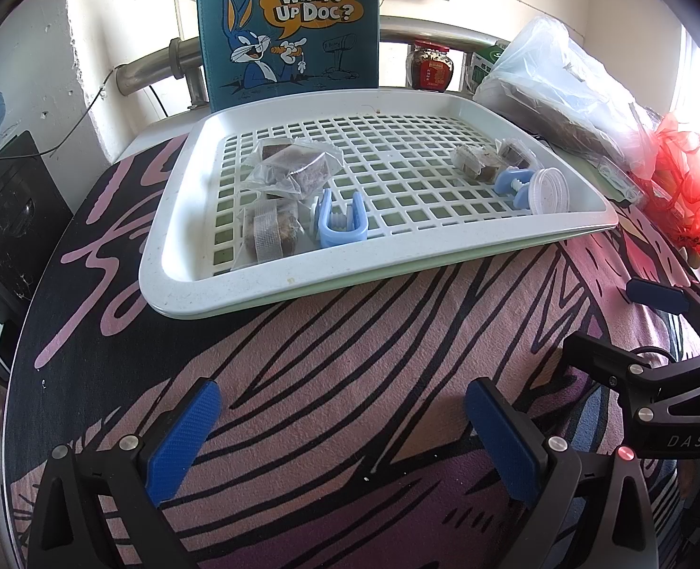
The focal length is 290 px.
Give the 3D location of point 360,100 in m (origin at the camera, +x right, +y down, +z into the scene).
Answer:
(0.013, -0.201, 0.272)

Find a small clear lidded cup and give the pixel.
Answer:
(548, 191)

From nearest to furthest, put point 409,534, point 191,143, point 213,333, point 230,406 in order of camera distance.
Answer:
point 409,534 → point 230,406 → point 213,333 → point 191,143

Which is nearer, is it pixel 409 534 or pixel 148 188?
pixel 409 534

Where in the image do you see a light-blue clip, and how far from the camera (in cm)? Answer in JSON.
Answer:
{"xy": [343, 237], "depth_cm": 12.1}

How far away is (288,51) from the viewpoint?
313 millimetres

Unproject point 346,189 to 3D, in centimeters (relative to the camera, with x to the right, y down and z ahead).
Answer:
(-0.2, -6.1, 18.0)

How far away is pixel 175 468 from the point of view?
62 millimetres

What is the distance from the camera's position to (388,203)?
171mm

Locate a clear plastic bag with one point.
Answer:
(567, 89)

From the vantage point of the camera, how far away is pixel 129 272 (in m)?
0.15

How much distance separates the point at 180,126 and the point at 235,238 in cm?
33.9

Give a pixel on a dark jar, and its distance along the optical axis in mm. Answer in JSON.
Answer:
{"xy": [429, 65], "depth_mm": 393}

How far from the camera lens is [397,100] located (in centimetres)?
28.1

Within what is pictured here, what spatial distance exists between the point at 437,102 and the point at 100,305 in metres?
0.38

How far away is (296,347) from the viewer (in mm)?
124

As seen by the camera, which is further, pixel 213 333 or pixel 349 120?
pixel 349 120

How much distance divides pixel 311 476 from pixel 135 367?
0.329ft

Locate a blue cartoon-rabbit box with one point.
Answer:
[292,37]

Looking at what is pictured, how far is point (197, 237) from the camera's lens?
14.6 cm

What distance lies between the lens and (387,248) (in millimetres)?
109

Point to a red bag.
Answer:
[685, 179]

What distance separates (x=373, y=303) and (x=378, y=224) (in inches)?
1.80
